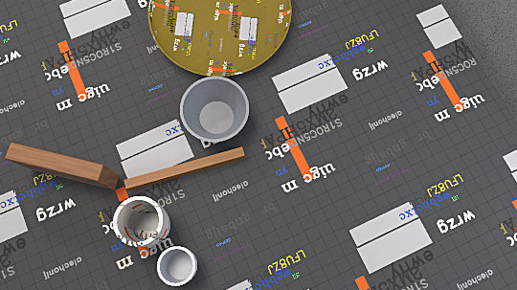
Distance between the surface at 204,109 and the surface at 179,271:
0.202 m
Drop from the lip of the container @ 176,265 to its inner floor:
0.037 m
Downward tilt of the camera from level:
76°
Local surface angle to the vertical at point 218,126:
89°
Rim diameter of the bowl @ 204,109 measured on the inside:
0.076 m
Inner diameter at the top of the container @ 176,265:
0.036 m
